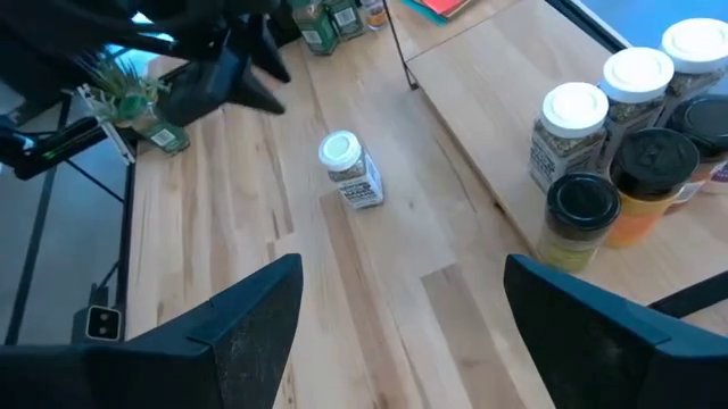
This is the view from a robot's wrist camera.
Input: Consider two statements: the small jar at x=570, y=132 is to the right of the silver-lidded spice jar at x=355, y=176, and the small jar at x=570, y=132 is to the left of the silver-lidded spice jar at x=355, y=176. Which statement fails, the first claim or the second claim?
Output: The second claim.
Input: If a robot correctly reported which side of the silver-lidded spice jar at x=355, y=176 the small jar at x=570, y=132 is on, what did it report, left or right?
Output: Right.
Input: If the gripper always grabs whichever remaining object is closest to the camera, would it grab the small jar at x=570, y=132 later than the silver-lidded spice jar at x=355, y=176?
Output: No.
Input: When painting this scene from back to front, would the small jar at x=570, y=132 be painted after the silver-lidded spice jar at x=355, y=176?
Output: Yes.
